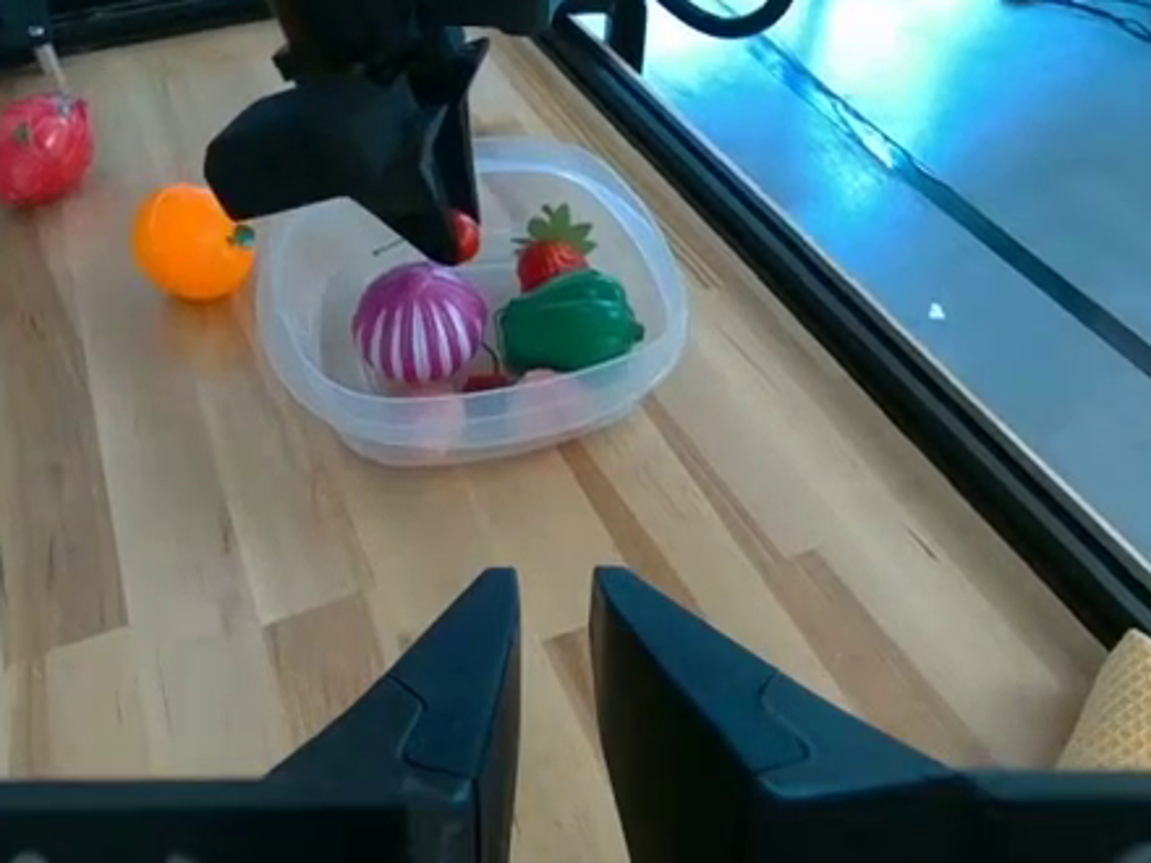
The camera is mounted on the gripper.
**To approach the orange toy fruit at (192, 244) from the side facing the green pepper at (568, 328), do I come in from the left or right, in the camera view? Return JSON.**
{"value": "right"}

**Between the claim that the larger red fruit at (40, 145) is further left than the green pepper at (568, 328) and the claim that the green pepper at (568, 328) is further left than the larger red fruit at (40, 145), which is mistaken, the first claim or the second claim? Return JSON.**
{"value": "the second claim"}

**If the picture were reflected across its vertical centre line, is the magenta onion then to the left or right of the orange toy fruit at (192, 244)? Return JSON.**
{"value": "left"}

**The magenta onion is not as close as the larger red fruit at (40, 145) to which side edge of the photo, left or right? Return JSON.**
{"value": "left"}

